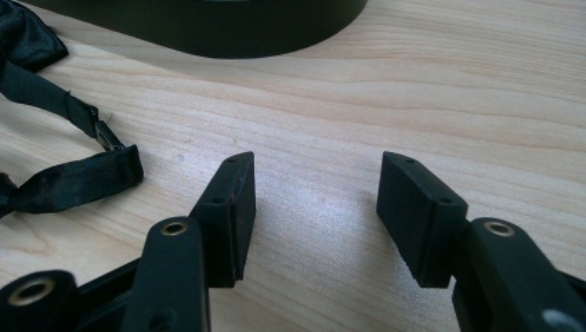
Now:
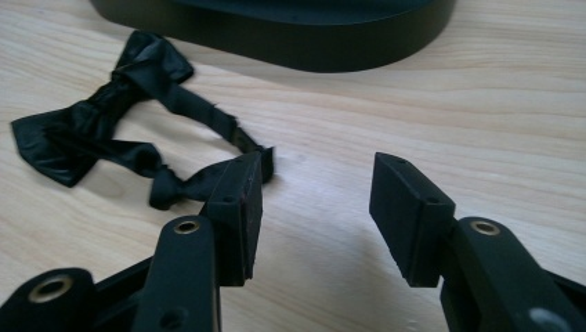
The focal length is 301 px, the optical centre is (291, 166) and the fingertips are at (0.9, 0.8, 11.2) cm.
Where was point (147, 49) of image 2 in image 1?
[2, 19]
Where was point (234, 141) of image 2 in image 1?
[97, 137]
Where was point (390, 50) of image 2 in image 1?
[298, 35]
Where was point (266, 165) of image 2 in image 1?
[134, 166]
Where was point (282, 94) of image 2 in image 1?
[170, 82]
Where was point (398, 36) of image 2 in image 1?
[308, 19]
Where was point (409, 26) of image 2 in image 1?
[321, 9]
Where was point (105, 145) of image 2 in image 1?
out of view
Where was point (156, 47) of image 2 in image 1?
[13, 17]
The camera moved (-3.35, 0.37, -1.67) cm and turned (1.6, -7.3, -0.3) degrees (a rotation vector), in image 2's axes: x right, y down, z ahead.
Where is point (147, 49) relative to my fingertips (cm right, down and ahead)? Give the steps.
Same point in image 1: (2, 19)
Lens distortion: small
Corrected for the turn = (2, 19) rotated by (-1.6, 7.3, 0.3) degrees = (71, 42)
Parallax in x = 71 − 147 = -76 px
Pixels from centre = 71 − 291 = -220 px
Depth = (focal length × move right − pixels from centre × move ahead) / parallax = (301 × (-3.35) − (-220) × (-1.67)) / (-76) = (-1008.35 − 367.4) / (-76) = -1375.75 / (-76) = 18.1 cm
Right of the camera ≈ -8.8 cm
Down from the camera ≈ -7.2 cm
From the fingertips = (right, down, depth) − fingertips = (-8.8, -7.2, 18.1) − (0.9, 0.8, 11.2) = (-9.7, -8.0, 6.9) cm
Between the fingers? no
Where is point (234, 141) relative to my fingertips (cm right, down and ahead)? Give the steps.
Same point in image 1: (97, 137)
Lens distortion: small
Corrected for the turn = (97, 137) rotated by (-1.6, 7.3, 0.3) degrees = (148, 146)
Parallax in x = 148 − 234 = -86 px
Pixels from centre = 148 − 291 = -143 px
Depth = (focal length × move right − pixels from centre × move ahead) / parallax = (301 × (-3.35) − (-143) × (-1.67)) / (-86) = (-1008.35 − 238.81) / (-86) = -1247.16 / (-86) = 14.5 cm
Right of the camera = (x − centre x) × depth / focal length = (234 − 291) × 14.5 / 301 = -2.7 cm
Down from the camera = (y − centre y) × depth / focal length = (141 − 166) × 14.5 / 301 = -1.2 cm
From the fingertips = (right, down, depth) − fingertips = (-2.7, -1.2, 14.5) − (0.9, 0.8, 11.2) = (-3.6, -2.0, 3.3) cm
Between the fingers? no
